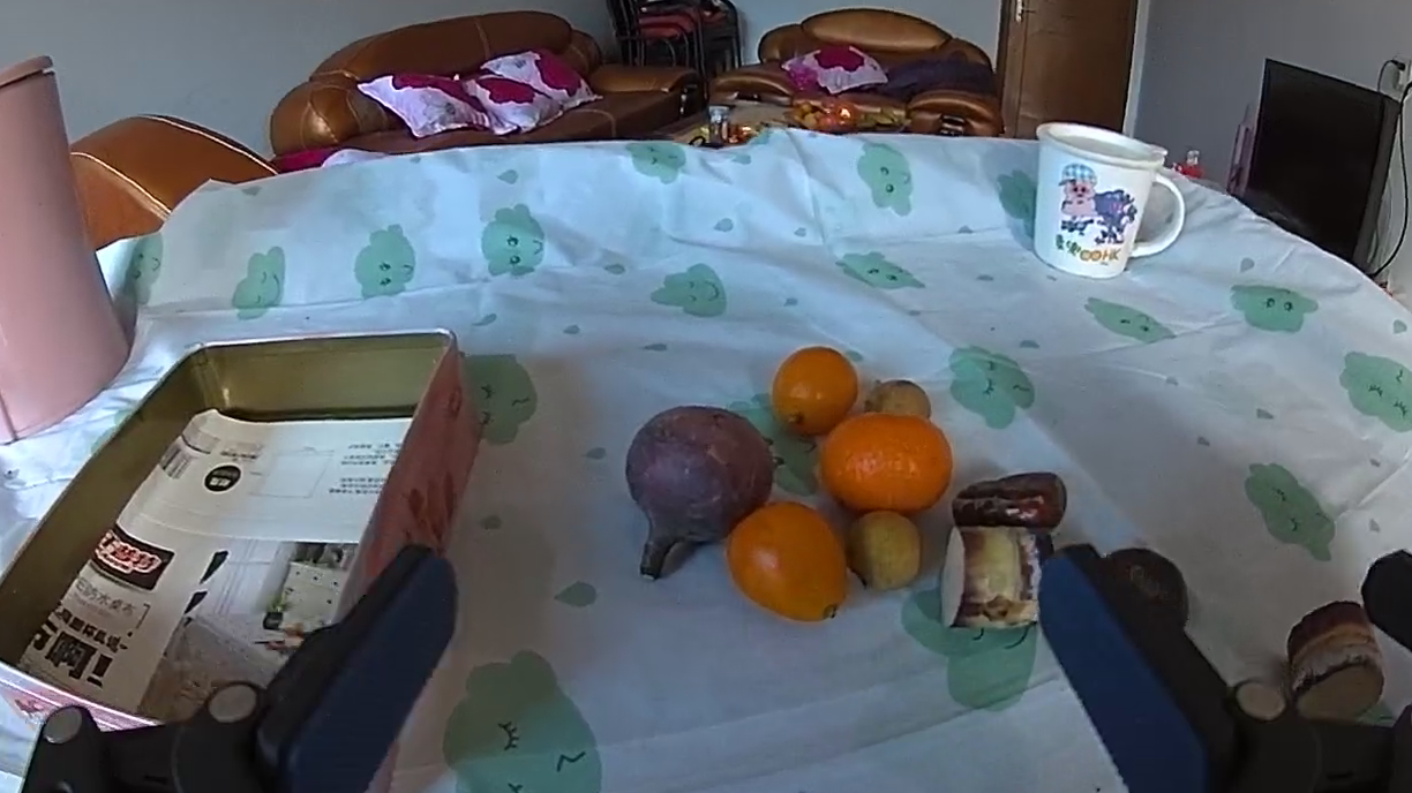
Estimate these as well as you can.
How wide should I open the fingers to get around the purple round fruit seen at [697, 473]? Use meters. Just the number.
0.047
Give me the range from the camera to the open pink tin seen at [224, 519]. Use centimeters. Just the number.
22.9
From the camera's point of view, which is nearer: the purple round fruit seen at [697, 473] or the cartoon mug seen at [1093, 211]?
purple round fruit
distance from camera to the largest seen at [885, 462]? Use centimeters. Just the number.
23.4
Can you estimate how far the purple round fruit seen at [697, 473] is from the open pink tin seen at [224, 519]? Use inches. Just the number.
8.0
